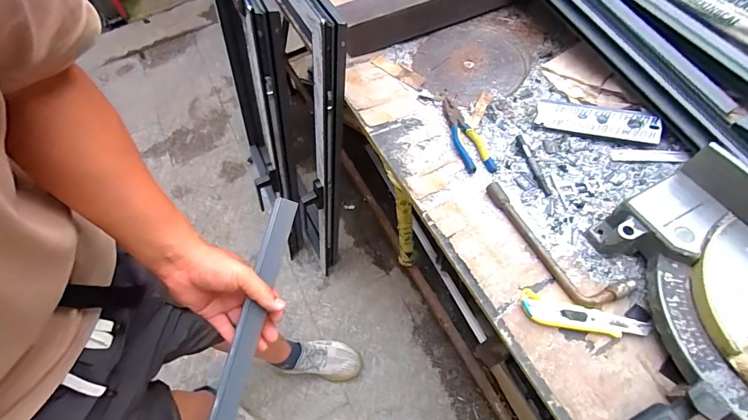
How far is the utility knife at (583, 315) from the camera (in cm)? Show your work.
Edges: (519, 298), (647, 335)
True size parallel to the image plane ≈ 19.0 cm
Size in the image = sqrt((647 - 519)^2 + (335 - 298)^2) = 133 px
Focal length ≈ 390 px
Depth = focal length * true size / size in the image = 390 * 19.0 / 133 = 55.7 cm
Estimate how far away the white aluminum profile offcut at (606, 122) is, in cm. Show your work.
Edges: (536, 112), (661, 131)
True size parallel to the image plane ≈ 23.7 cm
Size in the image = sqrt((661 - 536)^2 + (131 - 112)^2) = 126 px
Depth = focal length * true size / size in the image = 390 * 23.7 / 126 = 73.4 cm
